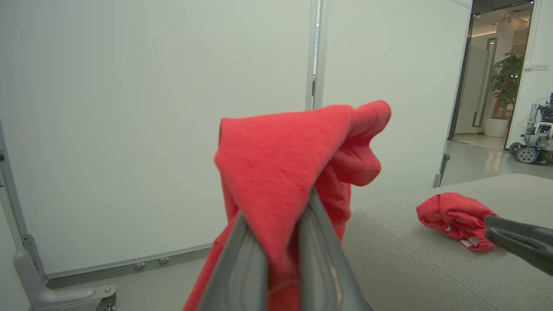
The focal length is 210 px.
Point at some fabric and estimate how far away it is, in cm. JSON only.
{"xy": [417, 271], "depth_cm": 45.7}
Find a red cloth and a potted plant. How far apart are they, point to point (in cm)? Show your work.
Red cloth: at (452, 213), depth ≈ 44.5 cm
Potted plant: at (506, 79), depth ≈ 362.9 cm
Difference in the image plane ≈ 405.6 cm
Depth difference = 362.9 − 44.5 = 318.4 cm
Total distance = √(difference in the image plane² + depth difference²) = √(405.6² + 318.4²) = 515.6 cm
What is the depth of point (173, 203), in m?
0.758
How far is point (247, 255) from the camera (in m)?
0.060
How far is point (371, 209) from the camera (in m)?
0.650
